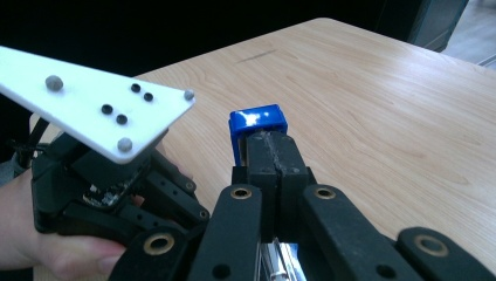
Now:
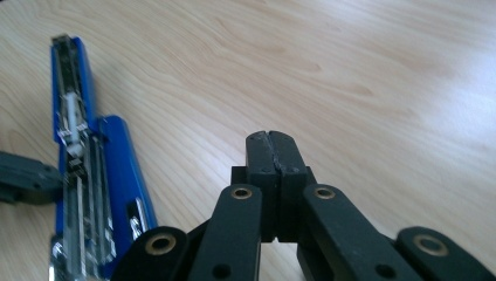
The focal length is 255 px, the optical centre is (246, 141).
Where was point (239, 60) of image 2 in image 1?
[380, 158]
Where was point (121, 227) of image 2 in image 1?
out of view
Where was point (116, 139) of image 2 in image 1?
hidden
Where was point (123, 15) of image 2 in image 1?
[261, 95]
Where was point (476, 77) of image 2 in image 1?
out of view
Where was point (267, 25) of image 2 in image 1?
[400, 127]
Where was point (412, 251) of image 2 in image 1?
on the gripper
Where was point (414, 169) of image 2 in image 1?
out of view
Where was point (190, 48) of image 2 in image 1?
[329, 138]
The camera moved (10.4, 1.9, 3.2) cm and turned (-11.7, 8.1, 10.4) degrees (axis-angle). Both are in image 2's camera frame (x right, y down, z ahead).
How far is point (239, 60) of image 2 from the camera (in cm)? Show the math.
In image 1: (380, 158)
Lens distortion: small
Without the rotation = (380, 158) rotated by (11.7, -8.1, -10.4) degrees = (335, 86)
Parallax in x = 335 - 239 = 96 px
Pixels from centre = 335 - 246 = 89 px
Depth = (focal length × move right - pixels from centre × move ahead) / parallax = (255 × 10.4 - 89 × 3.2) / 96 = (2652 - 284.8) / 96 = 2367.2 / 96 = 24.7 cm
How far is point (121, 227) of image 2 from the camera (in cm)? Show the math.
In image 1: out of view, so can't triangulate
Depth by eye ≈ 14.4 cm
